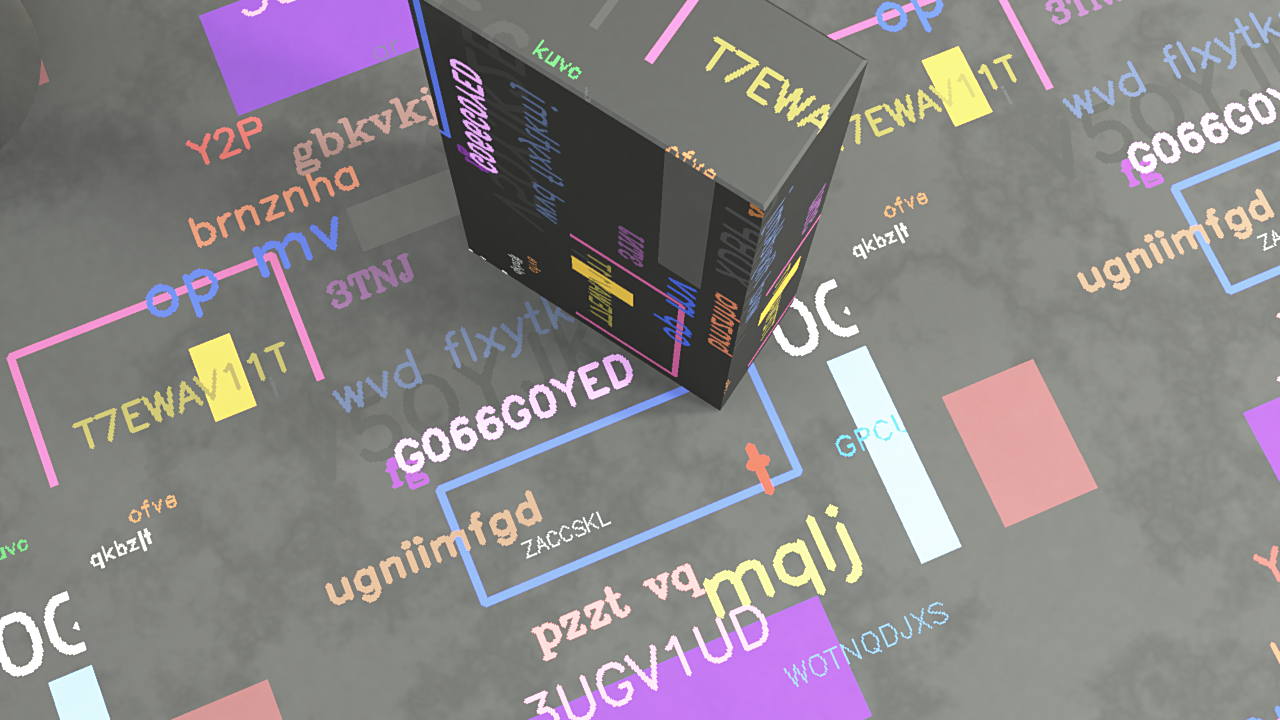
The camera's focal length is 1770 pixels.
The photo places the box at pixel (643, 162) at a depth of 38 cm.
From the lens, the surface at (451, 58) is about 39 cm away.
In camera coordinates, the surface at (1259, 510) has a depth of 52 cm.
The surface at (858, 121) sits 55 cm from the camera.
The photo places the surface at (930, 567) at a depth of 51 cm.
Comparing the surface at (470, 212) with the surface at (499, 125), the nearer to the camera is the surface at (499, 125).
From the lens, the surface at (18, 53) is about 53 cm away.
